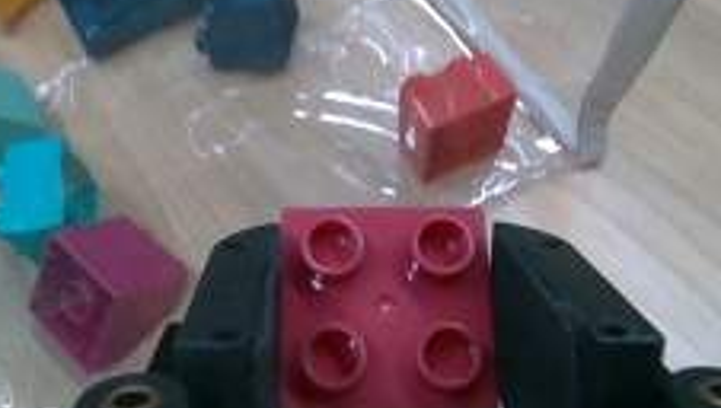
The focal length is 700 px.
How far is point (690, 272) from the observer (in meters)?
0.225

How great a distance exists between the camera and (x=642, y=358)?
72 millimetres

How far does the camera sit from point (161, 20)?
26.7 centimetres

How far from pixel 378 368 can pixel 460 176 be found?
15.0 cm

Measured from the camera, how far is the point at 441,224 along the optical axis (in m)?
0.108

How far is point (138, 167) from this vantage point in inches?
9.54

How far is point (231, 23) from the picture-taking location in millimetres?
240

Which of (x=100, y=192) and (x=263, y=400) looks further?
(x=100, y=192)

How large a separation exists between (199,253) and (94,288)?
4.1 centimetres

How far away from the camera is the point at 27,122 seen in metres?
0.227

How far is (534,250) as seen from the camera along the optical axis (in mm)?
93

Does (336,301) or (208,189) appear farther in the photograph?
(208,189)

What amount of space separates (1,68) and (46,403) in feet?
0.391

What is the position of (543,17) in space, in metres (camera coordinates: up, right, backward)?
(0.072, 0.071, -0.276)

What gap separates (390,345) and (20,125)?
0.178 m

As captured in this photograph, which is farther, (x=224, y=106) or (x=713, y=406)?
(x=224, y=106)

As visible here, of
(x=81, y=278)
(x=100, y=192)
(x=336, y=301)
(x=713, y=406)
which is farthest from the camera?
(x=100, y=192)

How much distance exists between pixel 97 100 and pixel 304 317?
0.187 m

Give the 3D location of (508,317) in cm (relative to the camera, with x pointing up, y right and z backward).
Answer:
(-1.5, 2.0, -9.4)

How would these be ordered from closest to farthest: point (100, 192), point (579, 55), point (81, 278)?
1. point (81, 278)
2. point (100, 192)
3. point (579, 55)

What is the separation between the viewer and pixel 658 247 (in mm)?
229

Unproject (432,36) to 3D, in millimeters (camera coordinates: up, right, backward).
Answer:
(64, 27, -271)

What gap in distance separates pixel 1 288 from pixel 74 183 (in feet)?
0.147
